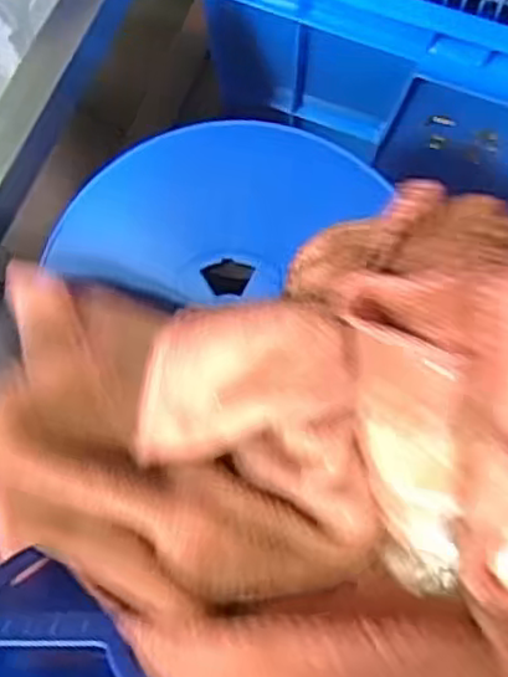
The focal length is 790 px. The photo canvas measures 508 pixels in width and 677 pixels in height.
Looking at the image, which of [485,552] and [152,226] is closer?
[485,552]

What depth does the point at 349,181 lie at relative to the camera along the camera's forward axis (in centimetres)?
33.8

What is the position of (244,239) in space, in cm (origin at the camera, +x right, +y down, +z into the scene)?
(-0.5, -4.4, 34.4)

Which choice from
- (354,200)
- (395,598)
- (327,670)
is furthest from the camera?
(354,200)

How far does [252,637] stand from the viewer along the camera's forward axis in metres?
0.195

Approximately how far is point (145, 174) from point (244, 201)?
1.81 inches

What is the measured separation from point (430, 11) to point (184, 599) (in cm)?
42.4

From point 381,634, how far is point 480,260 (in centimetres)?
8.7

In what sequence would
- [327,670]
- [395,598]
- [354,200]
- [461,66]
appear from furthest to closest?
1. [461,66]
2. [354,200]
3. [395,598]
4. [327,670]

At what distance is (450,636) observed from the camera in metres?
0.195

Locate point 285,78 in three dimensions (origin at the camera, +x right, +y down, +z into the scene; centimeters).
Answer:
(2.9, -23.6, 70.1)

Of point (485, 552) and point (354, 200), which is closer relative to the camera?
point (485, 552)

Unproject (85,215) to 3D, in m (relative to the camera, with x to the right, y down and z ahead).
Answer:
(-0.076, -0.056, 0.348)

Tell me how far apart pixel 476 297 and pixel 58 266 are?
22.1 centimetres

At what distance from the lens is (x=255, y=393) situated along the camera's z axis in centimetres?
21.2

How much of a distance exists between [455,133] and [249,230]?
15.44 inches

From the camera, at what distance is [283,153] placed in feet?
1.116

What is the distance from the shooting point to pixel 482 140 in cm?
66.8

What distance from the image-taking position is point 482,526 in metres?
0.203

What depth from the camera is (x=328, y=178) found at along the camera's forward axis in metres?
0.339

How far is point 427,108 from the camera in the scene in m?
0.653

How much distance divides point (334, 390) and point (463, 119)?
0.510 m
